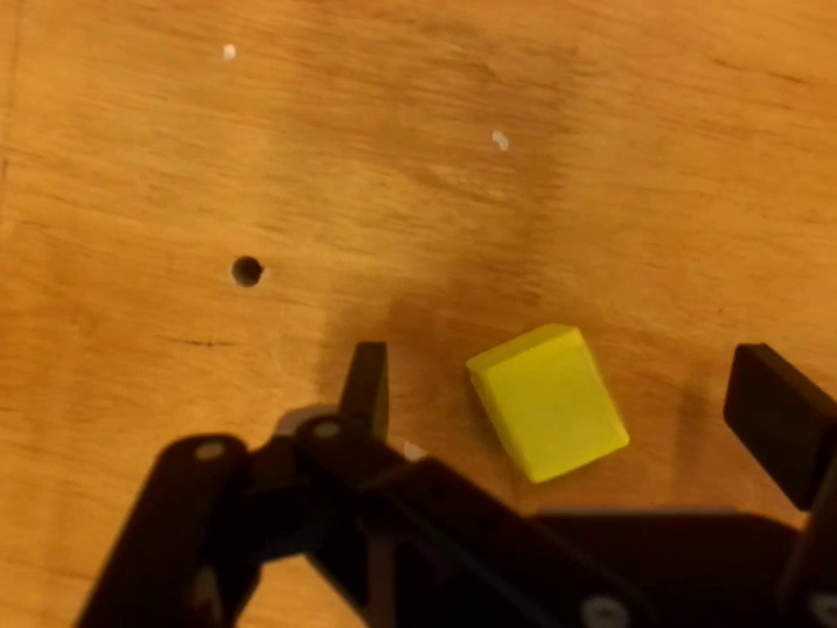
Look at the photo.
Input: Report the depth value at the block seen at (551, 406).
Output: 16.7 cm
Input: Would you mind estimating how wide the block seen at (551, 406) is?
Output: 3.1 cm
